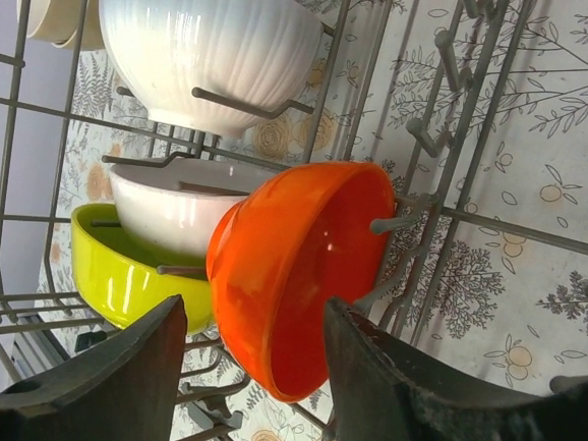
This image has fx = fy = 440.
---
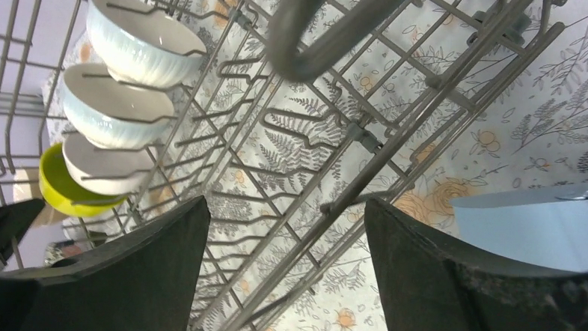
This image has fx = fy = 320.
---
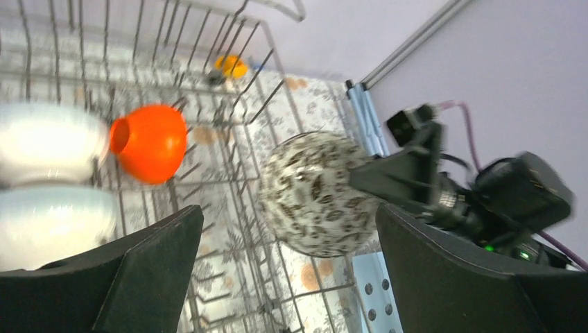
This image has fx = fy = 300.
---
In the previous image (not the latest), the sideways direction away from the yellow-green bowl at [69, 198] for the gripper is right.
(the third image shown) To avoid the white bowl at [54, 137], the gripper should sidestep right.
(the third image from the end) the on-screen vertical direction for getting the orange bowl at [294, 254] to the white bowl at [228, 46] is up
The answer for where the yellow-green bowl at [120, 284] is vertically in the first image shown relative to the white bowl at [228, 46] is down.
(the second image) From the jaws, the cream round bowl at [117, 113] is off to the left as seen in the photo.
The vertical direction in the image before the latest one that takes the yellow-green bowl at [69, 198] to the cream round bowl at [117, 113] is up.
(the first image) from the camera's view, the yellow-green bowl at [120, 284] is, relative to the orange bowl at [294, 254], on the left.
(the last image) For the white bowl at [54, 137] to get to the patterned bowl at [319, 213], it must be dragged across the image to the right.
